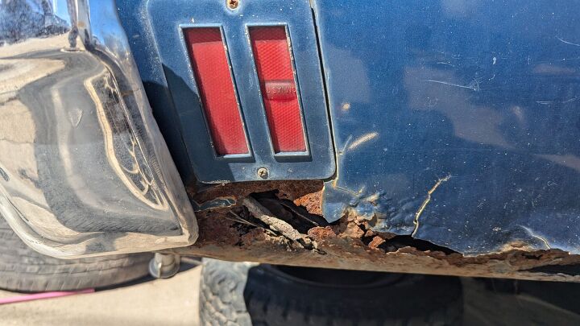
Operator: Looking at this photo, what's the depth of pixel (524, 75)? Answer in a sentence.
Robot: It's roughly 573 millimeters from the lens.
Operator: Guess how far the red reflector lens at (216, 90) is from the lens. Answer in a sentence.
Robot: It's about 607 millimeters away.
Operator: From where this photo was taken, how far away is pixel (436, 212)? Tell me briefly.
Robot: 634 millimeters from the camera.
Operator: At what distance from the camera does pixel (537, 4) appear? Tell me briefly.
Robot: Depth: 560 millimeters.
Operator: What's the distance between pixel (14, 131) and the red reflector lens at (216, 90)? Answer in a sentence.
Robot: I'd say 149 millimeters.
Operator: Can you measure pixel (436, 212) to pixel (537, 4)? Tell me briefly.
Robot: Close to 171 millimeters.
